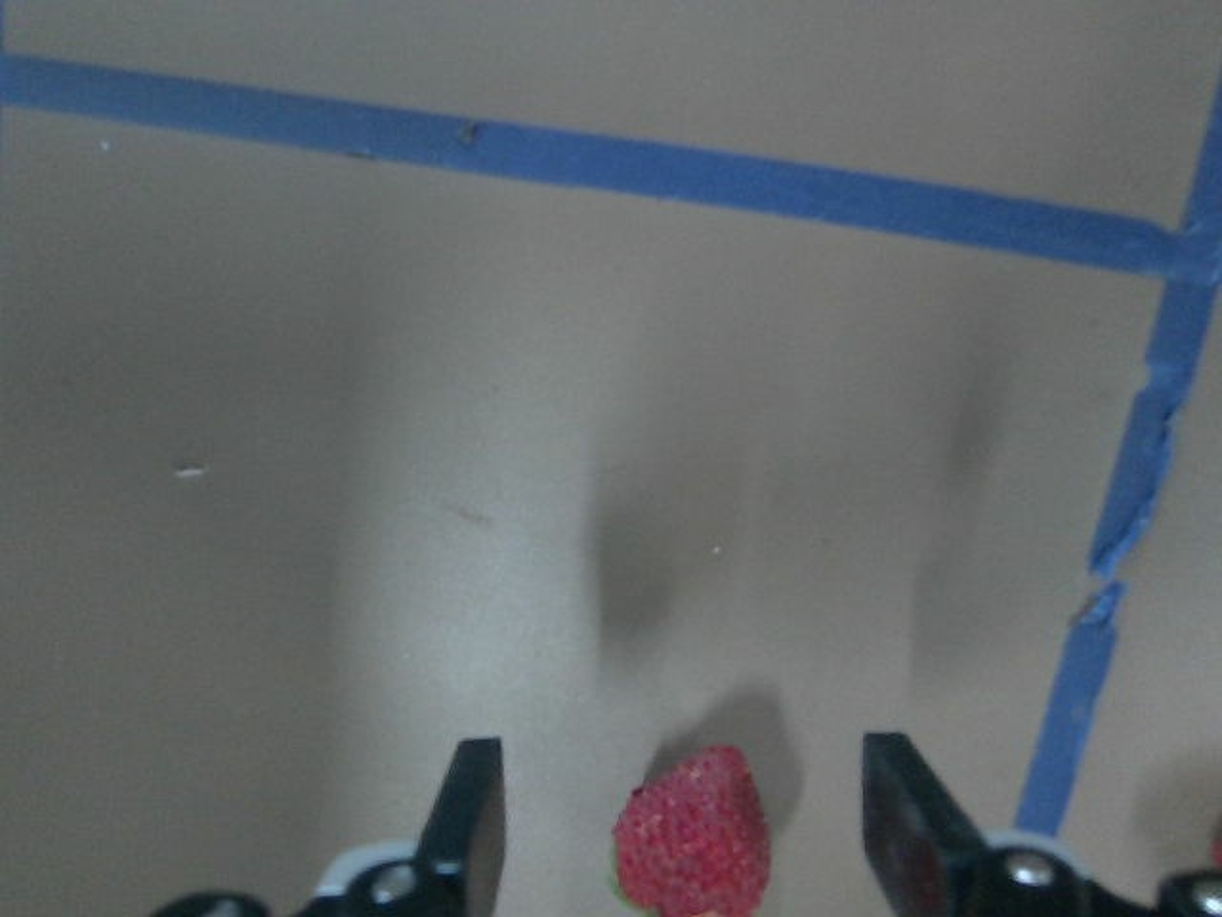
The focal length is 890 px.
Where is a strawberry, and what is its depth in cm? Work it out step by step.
Position in the image: (690, 831)
Endpoints: (613, 831), (766, 831)
Size in pixels = 766 - 613 = 153 px
Physical size ~ 3.1 cm
Distance from the camera = focal length * physical size / size in pixels = 890 * 3.1 / 153 = 18.0 cm
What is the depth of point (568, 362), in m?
0.177
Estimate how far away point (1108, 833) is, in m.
0.186
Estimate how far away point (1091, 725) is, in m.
0.182
